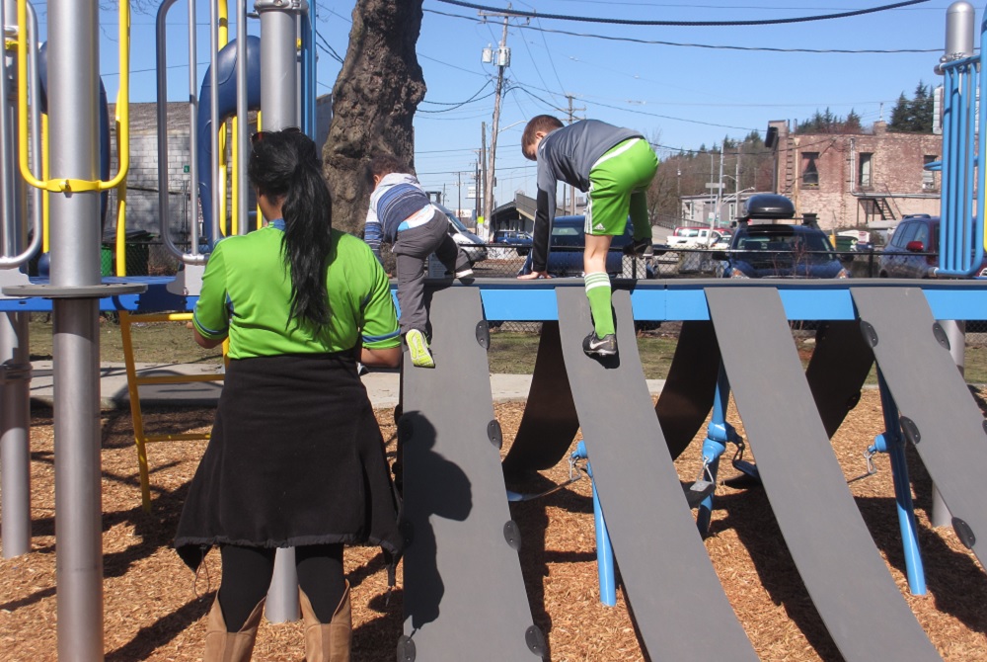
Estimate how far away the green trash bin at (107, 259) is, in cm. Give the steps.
Edges: (106, 245), (106, 276)
Physical size ≈ 29.9 cm
Size in pixels = 276 − 245 = 31 px
Focal length ≈ 920 px
Depth = focal length × physical size / size in pixels = 920 × 29.9 / 31 = 887.4 cm
